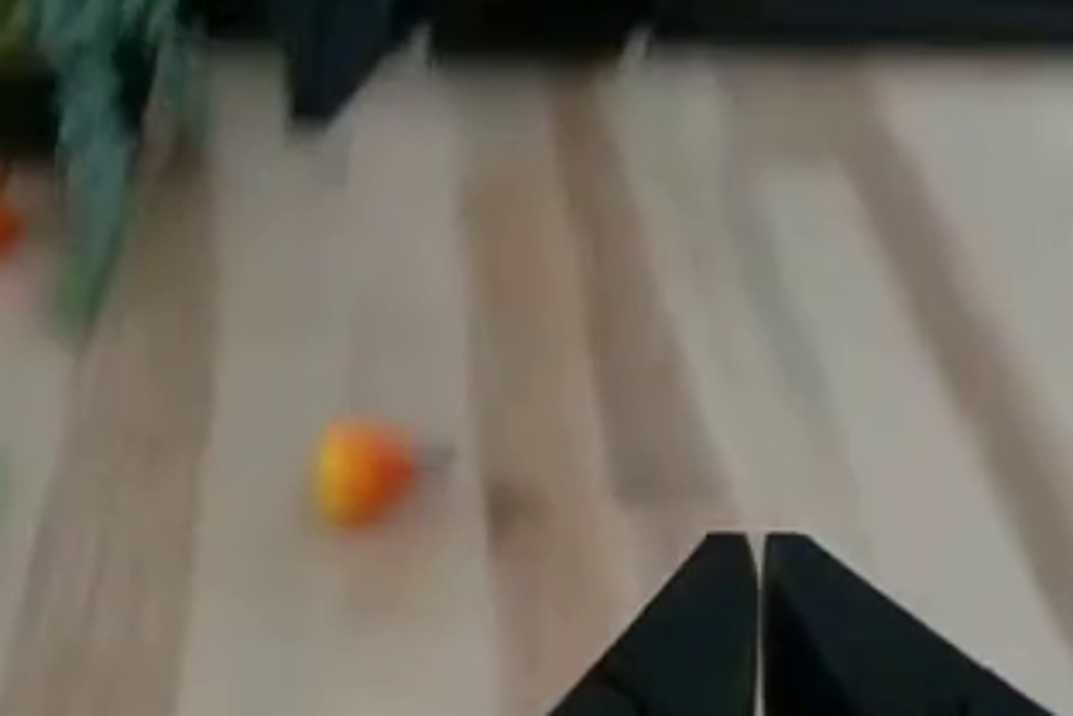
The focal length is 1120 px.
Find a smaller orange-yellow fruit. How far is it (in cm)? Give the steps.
Pixel: (365, 453)
Edge pixels: (317, 472), (416, 472)
Apparent size = 416 − 317 = 99 px
Actual size ≈ 3.0 cm
Distance = focal length × actual size / apparent size = 1120 × 3.0 / 99 = 33.9 cm
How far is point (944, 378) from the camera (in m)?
0.43
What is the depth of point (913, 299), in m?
0.46
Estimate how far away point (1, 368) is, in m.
0.38
